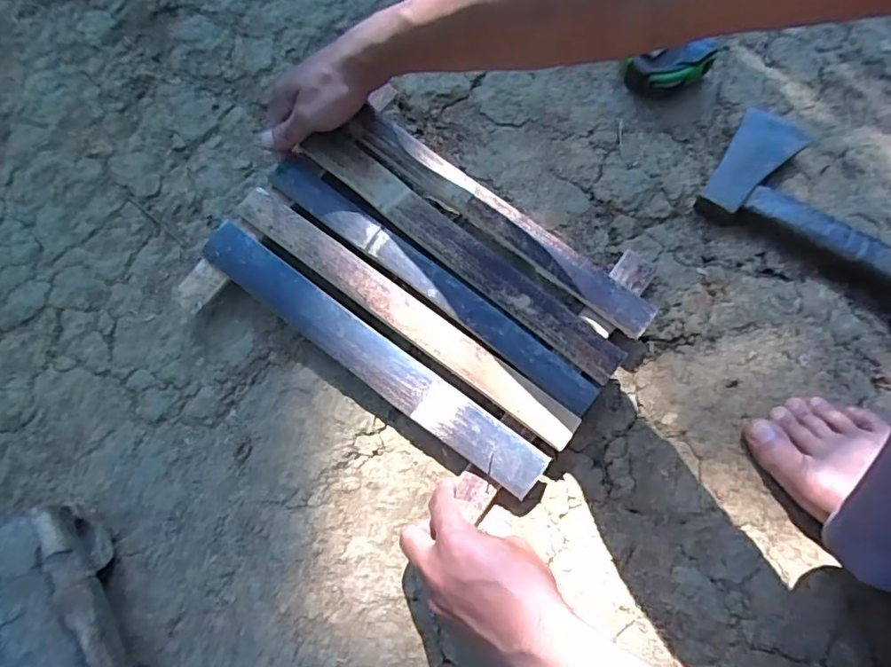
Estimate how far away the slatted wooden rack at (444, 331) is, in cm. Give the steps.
Endpoints: (252, 189), (577, 427)
Physical size ≈ 36.1 cm
Apparent size = √((577 - 252)² + (427 - 189)²) = 403 px
Focal length ≈ 560 px
Depth = focal length × physical size / apparent size = 560 × 36.1 / 403 = 50.2 cm
